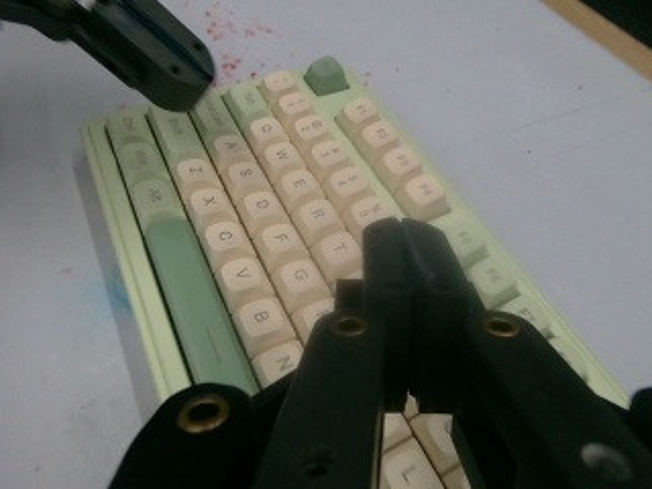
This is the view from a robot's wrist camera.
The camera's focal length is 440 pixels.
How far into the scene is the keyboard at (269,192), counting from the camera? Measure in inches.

7.6

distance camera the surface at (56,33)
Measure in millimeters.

143

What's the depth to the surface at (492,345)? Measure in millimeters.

67

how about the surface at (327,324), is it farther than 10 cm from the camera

Nope.

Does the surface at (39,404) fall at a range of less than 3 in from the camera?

Nope.

